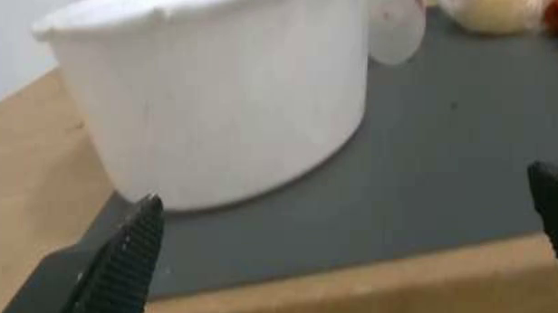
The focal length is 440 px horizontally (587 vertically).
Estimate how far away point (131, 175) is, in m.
0.264
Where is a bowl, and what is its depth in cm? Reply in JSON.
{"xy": [224, 70], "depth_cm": 22.0}
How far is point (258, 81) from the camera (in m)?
0.228
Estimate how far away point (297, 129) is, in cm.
25.0
